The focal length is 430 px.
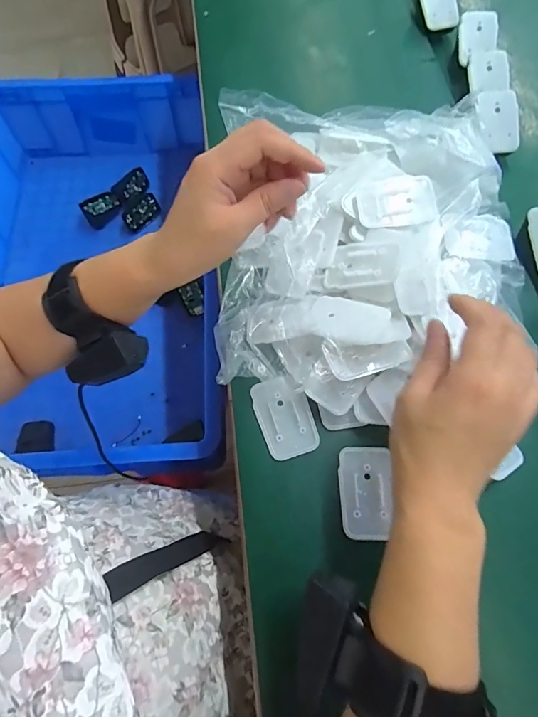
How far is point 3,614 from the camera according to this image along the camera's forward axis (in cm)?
20.4

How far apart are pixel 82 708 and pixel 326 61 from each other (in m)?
0.64

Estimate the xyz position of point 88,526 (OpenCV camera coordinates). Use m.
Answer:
(-0.156, 0.146, 0.370)

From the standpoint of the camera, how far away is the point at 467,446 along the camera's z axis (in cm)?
23.5

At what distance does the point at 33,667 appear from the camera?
0.21 meters

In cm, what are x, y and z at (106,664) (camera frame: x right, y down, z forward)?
(-8.6, 16.1, 22.6)

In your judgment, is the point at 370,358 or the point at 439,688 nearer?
the point at 439,688

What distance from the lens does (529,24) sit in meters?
1.45

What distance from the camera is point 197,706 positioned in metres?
0.31

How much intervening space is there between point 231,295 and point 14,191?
574mm

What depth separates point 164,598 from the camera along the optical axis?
1.114ft

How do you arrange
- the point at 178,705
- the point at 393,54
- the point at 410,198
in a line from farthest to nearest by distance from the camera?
the point at 393,54
the point at 410,198
the point at 178,705

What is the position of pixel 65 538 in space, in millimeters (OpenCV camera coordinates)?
(-115, 102, 241)

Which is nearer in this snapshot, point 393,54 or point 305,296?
point 305,296

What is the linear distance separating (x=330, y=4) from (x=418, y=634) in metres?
0.72

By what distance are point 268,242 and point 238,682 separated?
0.40m

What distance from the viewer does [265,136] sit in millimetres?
261

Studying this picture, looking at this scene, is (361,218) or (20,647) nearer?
(20,647)

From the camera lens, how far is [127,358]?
1.058 ft

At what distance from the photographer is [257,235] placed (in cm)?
41.6

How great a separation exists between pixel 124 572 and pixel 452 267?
1.186 ft

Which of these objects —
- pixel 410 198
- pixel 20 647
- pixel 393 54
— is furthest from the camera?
pixel 393 54

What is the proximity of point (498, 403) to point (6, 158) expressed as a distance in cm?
83.2
